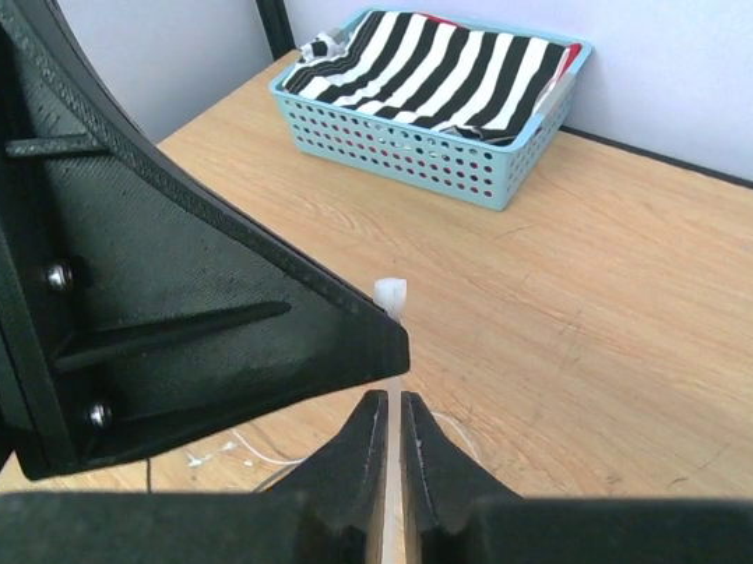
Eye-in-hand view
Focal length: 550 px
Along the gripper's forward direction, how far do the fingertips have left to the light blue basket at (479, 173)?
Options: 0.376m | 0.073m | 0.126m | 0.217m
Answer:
0.376m
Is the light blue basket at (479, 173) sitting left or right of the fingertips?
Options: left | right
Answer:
right
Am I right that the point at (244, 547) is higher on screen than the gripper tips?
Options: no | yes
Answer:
no
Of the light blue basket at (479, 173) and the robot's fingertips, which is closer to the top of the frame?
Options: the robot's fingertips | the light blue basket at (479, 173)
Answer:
the light blue basket at (479, 173)
